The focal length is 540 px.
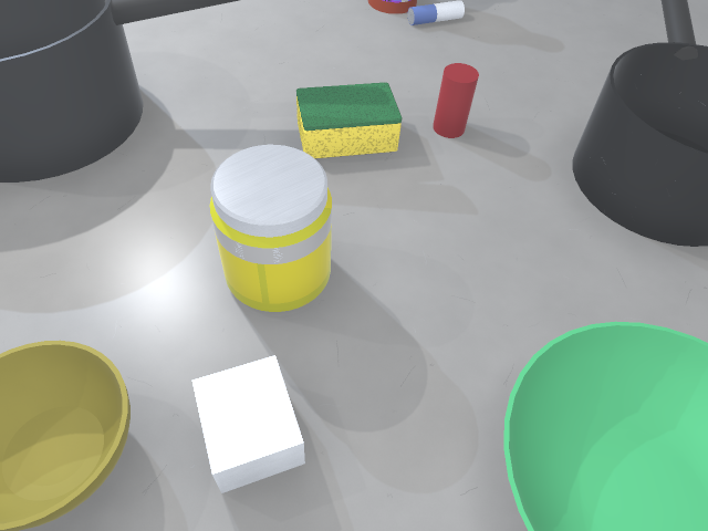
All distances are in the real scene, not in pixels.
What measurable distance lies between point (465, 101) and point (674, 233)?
8.61 inches

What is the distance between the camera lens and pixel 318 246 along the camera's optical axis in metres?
0.371

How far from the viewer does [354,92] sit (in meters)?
0.524

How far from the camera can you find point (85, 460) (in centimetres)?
33.4

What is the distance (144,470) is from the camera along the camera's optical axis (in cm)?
33.6

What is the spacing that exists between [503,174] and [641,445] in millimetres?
267

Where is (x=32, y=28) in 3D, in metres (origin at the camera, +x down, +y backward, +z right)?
(-0.247, -0.567, -0.335)

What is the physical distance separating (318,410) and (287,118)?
1.041 ft

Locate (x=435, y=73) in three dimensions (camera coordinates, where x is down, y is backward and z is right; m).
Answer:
(-0.220, -0.623, 0.093)

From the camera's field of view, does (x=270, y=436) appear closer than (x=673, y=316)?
Yes

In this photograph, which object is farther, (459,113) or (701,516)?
(459,113)

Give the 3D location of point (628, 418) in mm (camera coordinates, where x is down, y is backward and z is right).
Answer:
(104, -368, 186)

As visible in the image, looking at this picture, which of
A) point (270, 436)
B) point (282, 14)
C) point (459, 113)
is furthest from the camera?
point (282, 14)

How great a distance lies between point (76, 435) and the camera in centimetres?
34.4

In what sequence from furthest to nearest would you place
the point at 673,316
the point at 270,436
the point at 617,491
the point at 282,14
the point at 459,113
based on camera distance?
the point at 282,14
the point at 459,113
the point at 673,316
the point at 617,491
the point at 270,436

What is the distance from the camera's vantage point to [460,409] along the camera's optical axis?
1.218ft

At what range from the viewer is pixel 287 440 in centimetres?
31.5

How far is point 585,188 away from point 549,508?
0.983ft

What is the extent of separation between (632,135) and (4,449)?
49.9 centimetres

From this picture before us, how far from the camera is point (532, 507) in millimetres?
312

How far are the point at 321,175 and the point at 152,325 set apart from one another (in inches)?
6.62

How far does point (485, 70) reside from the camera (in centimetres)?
63.3

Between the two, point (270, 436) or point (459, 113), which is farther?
point (459, 113)
